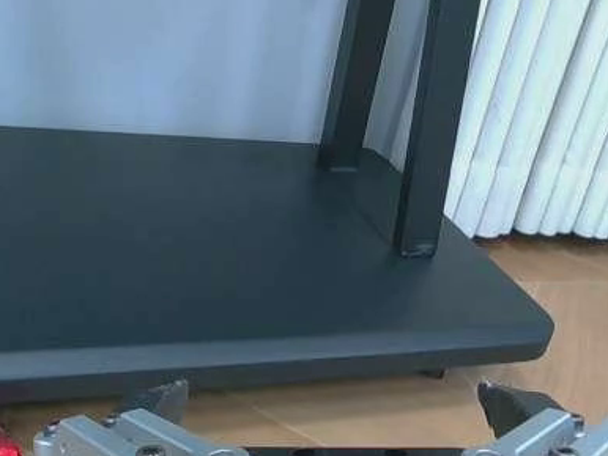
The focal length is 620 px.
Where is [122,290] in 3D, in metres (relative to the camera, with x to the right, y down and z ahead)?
(-0.137, 0.047, 0.465)

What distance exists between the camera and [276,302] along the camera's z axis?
48.7 centimetres

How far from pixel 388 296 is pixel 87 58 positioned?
0.466 metres

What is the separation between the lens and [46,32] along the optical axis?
2.320 ft

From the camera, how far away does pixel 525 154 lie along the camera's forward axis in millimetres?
774

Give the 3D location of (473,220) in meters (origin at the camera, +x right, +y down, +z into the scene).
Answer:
(0.217, -0.009, 0.789)

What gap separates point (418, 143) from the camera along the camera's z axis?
1.819 ft

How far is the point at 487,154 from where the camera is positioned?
755 mm

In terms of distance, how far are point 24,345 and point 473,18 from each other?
43.6cm

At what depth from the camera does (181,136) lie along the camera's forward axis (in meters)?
0.773

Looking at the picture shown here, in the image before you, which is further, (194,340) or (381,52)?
(381,52)

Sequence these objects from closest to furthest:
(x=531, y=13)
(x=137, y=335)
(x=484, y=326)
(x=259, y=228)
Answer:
(x=137, y=335), (x=484, y=326), (x=259, y=228), (x=531, y=13)

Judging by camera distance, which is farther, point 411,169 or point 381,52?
point 381,52

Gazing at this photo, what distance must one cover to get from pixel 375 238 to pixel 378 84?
0.916 ft

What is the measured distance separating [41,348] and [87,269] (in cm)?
9.8

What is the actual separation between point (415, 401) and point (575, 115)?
1.461 feet

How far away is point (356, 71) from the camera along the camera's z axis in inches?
28.08

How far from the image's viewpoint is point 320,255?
1.852ft

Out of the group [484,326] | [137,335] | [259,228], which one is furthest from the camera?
[259,228]

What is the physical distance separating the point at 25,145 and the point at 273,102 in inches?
12.21

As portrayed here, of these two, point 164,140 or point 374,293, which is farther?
point 164,140

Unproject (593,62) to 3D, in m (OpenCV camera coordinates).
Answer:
(0.347, -0.199, 0.742)

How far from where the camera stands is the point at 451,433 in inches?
20.16
